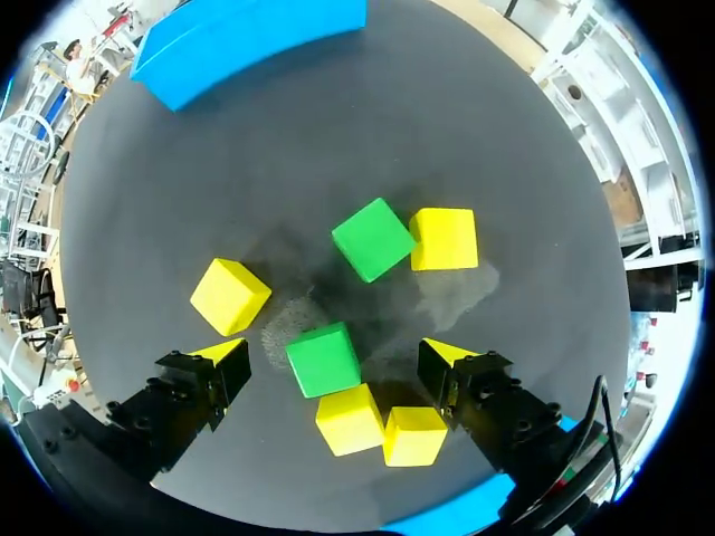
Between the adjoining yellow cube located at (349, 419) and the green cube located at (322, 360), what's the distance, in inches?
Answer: 1.4
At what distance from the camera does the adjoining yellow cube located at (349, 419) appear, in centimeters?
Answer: 9.6
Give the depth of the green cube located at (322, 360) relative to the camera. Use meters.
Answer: 0.100
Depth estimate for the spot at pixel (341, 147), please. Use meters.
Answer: 0.139
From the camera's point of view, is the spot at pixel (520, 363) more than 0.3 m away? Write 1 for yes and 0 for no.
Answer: 0
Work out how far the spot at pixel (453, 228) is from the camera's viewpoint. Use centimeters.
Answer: 10.2
